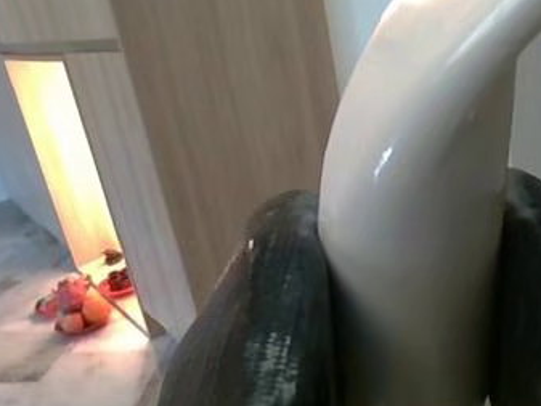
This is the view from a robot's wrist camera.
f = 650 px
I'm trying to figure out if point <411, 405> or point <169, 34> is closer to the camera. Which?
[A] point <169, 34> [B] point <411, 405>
B
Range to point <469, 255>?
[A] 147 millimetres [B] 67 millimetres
B
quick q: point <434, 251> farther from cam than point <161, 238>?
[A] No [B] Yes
A
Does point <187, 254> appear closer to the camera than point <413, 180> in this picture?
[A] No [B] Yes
A
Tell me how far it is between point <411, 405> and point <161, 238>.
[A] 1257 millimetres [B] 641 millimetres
A
